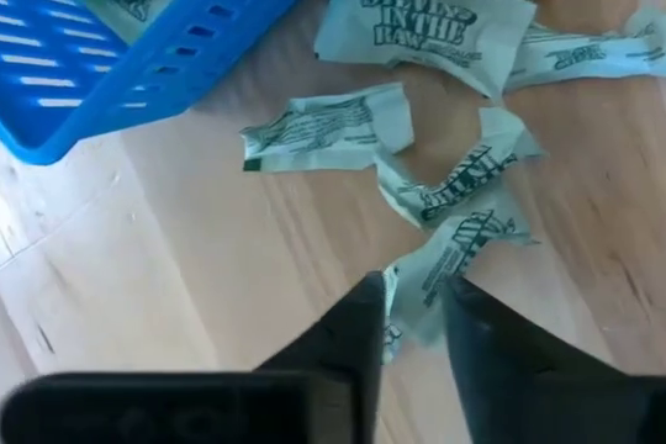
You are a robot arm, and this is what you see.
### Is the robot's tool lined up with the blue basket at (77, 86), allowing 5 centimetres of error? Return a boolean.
False

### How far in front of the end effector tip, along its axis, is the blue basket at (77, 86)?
About 2.2 centimetres.

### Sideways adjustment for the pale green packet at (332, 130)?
Left: 2.7 centimetres.

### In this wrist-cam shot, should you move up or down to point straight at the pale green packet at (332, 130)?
Up.

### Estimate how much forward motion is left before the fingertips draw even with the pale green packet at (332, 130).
About 3.8 centimetres.

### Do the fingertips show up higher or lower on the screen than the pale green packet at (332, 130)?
Lower.

